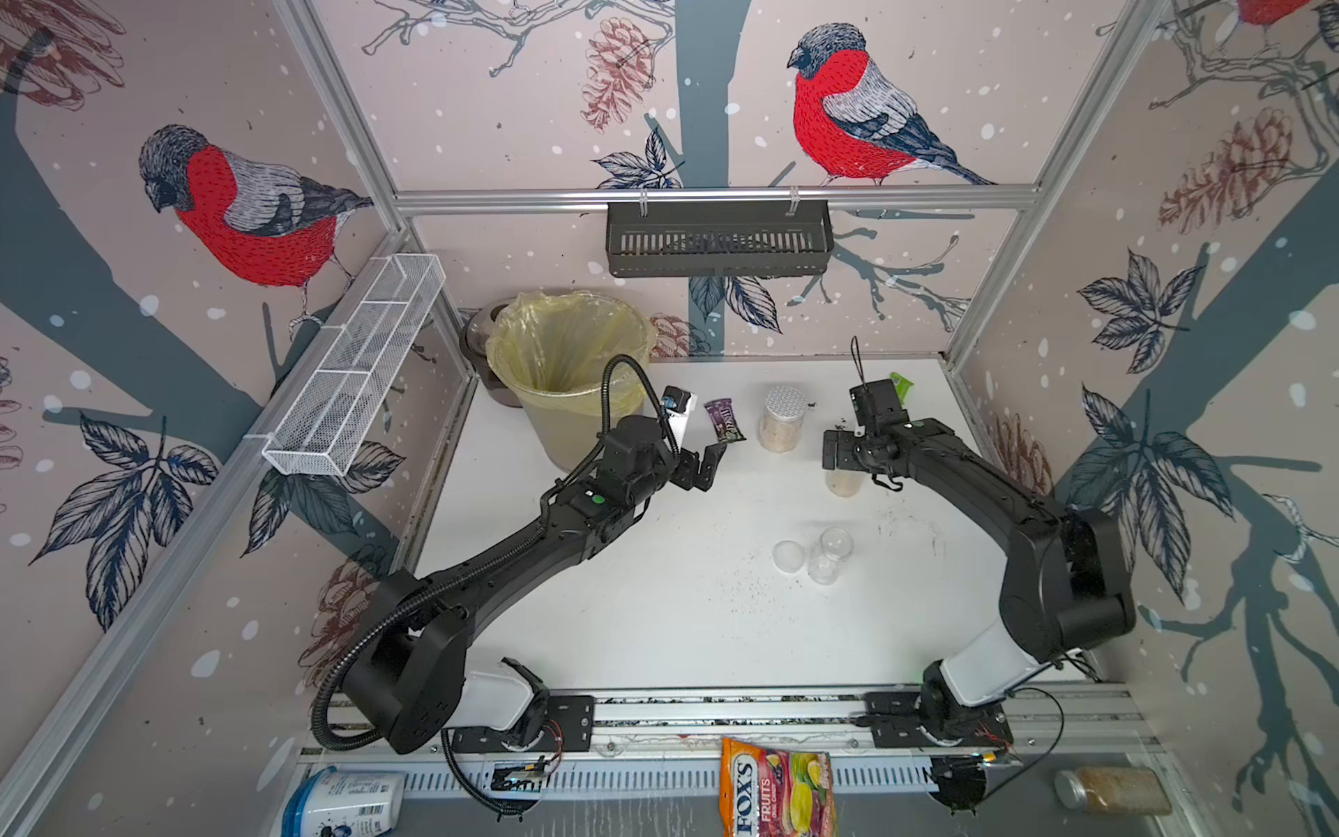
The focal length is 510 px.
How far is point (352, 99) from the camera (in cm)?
81.8
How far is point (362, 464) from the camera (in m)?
0.891
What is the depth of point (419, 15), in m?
0.756
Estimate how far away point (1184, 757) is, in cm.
71.7
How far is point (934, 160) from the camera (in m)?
0.924
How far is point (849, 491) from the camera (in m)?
0.996
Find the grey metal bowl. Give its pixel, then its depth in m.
(473, 337), 1.053 m
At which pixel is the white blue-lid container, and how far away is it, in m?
(330, 802), 0.638 m
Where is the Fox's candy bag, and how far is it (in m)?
(761, 792), 0.668 m
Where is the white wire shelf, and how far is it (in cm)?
(394, 293), 92.1 cm
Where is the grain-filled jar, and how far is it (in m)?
(1117, 791), 0.656 m
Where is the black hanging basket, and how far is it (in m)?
(666, 243), 1.084 m
